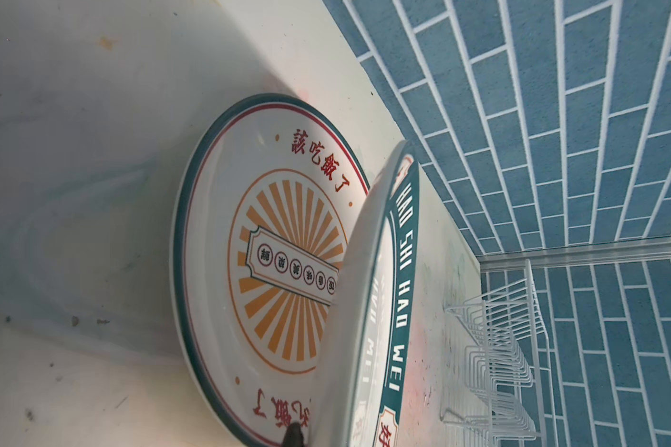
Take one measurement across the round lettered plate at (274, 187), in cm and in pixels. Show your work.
Actual size ≈ 16.8 cm
Edges: (218, 418), (295, 99)
Size in the image = √((295 − 218)² + (418 − 99)²) = 328 px
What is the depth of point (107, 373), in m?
0.122
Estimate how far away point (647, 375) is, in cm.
59.9
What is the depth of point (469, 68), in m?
0.362
